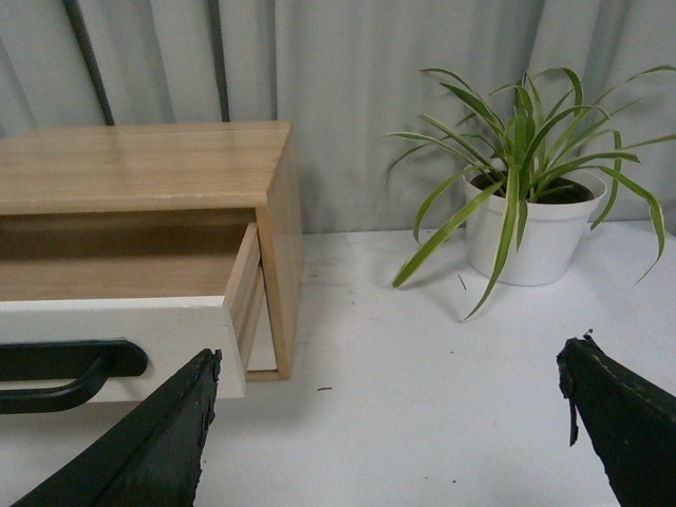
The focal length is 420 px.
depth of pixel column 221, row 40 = 54.3 cm
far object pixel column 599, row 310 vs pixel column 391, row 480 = pixel column 599, row 310
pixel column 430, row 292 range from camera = 56.3 cm
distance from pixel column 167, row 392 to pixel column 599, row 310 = 56.9 cm
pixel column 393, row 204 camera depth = 68.2 cm
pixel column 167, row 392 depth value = 8.2 cm
